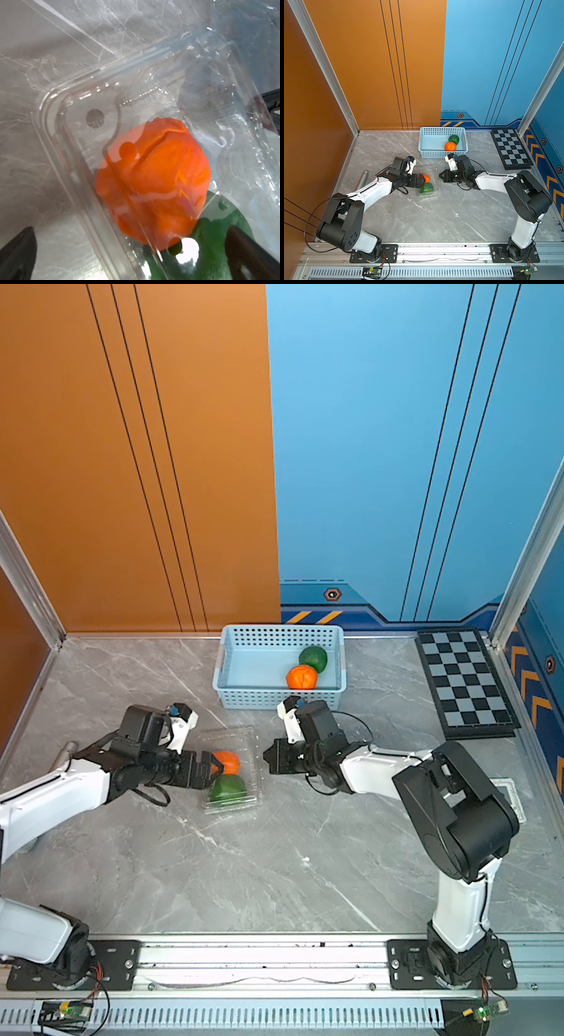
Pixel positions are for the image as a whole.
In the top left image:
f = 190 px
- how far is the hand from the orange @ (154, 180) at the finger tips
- 2.9 cm
